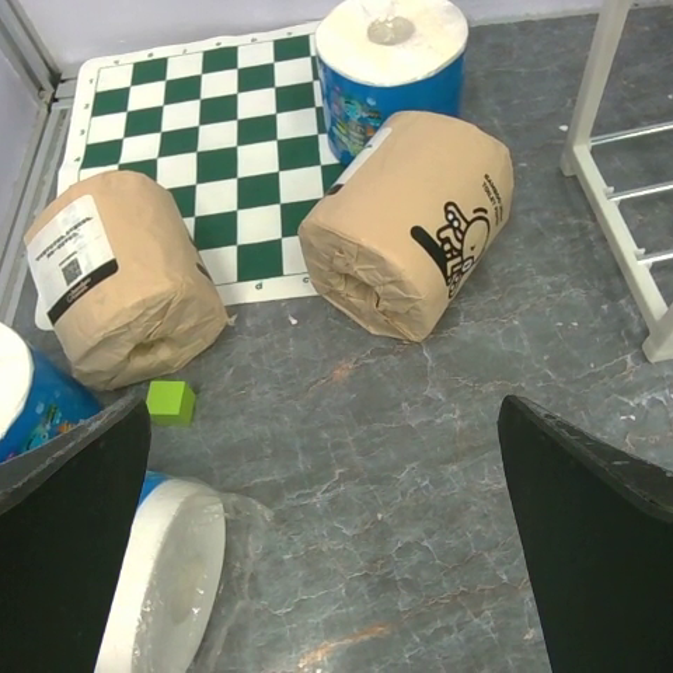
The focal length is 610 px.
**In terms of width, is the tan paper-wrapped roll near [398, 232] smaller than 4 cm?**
no

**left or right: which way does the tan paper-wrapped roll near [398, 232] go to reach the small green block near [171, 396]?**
left

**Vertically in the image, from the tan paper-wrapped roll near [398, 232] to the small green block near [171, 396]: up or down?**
down

